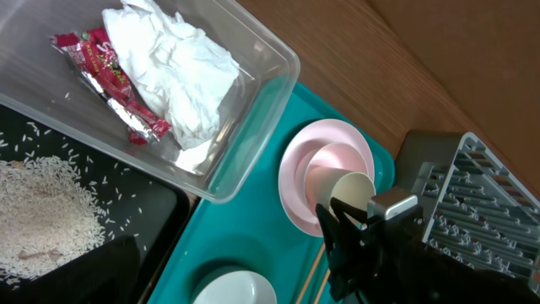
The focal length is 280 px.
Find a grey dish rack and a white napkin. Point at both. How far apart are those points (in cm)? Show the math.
Grey dish rack: pixel (477, 202), depth ≈ 58.5 cm
White napkin: pixel (180, 68), depth ≈ 32.0 cm
Difference across the image ≈ 58.6 cm
Depth difference = 58.5 - 32.0 = 26.5 cm
Distance = √(difference across the image² + depth difference²) = √(58.6² + 26.5²) = 64.3 cm
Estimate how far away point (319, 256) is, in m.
0.45
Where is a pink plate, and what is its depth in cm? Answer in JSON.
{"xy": [329, 131], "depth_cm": 43.6}
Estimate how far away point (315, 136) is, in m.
0.43
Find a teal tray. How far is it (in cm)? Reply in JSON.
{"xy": [240, 232], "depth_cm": 39.6}
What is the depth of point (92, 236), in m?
0.32
